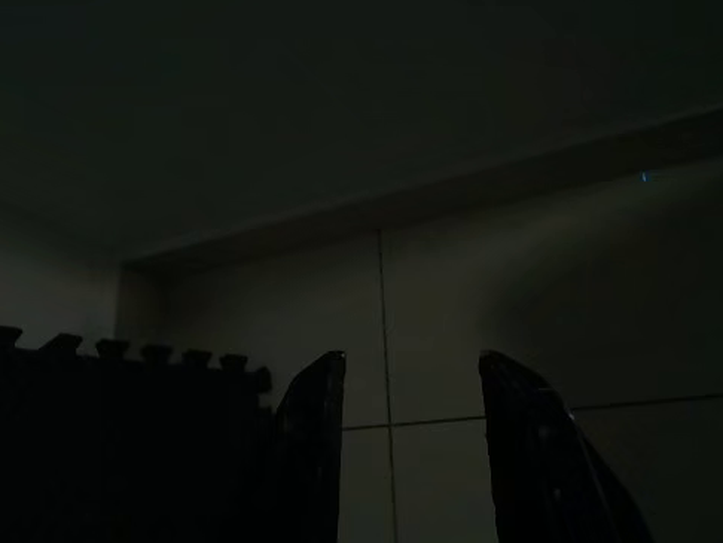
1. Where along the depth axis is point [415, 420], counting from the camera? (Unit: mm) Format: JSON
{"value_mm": 744}
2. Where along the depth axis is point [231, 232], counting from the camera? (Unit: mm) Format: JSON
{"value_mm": 832}
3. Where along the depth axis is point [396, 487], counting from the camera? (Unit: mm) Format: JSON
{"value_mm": 727}
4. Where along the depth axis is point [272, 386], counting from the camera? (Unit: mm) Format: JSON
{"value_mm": 830}
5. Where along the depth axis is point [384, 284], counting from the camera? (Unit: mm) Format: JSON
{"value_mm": 822}
